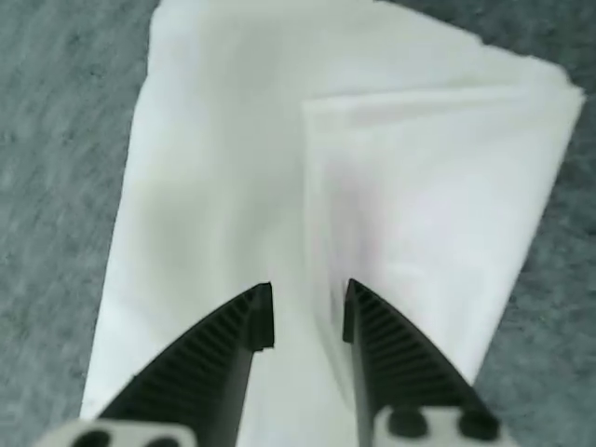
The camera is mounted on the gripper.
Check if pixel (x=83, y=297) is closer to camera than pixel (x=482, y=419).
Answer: nope
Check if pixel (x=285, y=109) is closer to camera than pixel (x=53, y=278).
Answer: yep
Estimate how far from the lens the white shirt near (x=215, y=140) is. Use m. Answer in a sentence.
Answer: The camera is 0.151 meters from the white shirt near (x=215, y=140).
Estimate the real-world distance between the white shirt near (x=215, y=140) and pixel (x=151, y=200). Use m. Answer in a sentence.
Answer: It's about 0.034 meters.
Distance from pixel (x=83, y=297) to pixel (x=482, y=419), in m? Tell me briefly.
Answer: approx 0.154 meters
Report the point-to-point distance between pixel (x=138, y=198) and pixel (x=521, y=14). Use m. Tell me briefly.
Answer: Around 0.149 meters, point to point.
